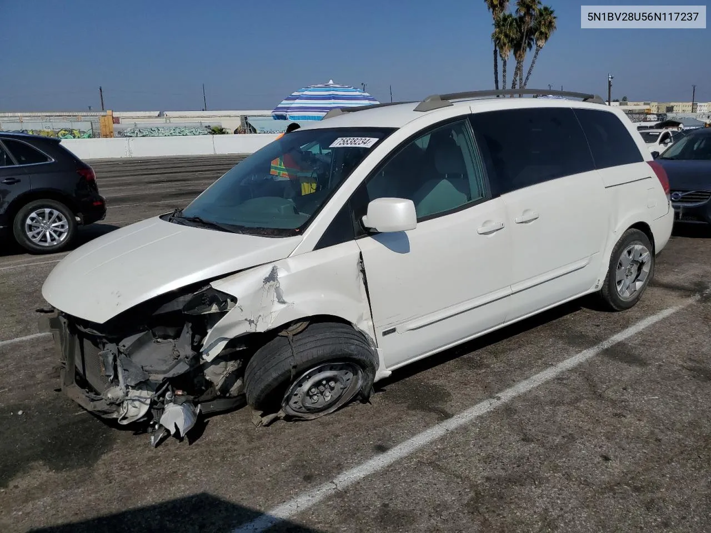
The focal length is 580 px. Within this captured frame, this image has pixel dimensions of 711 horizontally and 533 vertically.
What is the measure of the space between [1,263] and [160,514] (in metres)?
6.26

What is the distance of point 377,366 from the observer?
3.39 metres

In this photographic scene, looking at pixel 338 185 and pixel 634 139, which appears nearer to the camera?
pixel 338 185

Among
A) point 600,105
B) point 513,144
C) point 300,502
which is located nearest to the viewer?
point 300,502

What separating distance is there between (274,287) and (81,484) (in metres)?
1.37

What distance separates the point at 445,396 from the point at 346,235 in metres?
1.25

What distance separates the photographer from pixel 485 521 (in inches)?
101

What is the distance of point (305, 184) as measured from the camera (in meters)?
3.59

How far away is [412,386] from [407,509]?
123 centimetres

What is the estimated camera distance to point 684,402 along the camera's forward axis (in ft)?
11.5

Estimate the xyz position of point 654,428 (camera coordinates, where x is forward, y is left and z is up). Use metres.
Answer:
(3.23, -1.66, -0.90)

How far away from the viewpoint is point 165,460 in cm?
310

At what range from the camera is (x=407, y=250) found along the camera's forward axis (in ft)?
11.0

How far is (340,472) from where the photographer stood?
2939 millimetres

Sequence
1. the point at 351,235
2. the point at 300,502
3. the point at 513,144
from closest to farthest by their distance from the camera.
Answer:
the point at 300,502, the point at 351,235, the point at 513,144

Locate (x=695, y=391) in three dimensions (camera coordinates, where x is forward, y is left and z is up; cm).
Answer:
(363, -212, -78)

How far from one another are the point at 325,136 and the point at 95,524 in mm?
2638

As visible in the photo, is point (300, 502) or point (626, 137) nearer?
point (300, 502)

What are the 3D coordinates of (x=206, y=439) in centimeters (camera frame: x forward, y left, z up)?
(328, 84, -97)

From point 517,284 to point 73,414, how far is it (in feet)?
9.78

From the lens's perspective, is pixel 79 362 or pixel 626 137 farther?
pixel 626 137

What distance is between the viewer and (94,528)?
2.60 m

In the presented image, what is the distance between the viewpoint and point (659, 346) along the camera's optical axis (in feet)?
14.2
